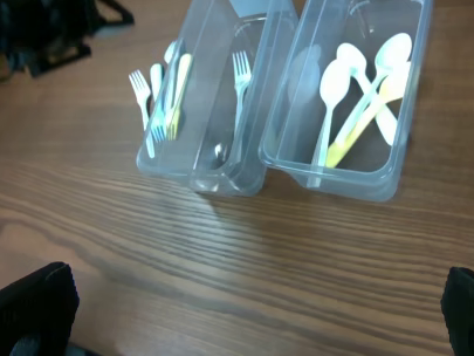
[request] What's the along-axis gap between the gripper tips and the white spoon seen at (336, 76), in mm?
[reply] 398 mm.
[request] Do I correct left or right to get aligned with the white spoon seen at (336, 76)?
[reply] Right.
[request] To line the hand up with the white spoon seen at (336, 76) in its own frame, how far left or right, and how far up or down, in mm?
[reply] Right by 95 mm and down by 50 mm.
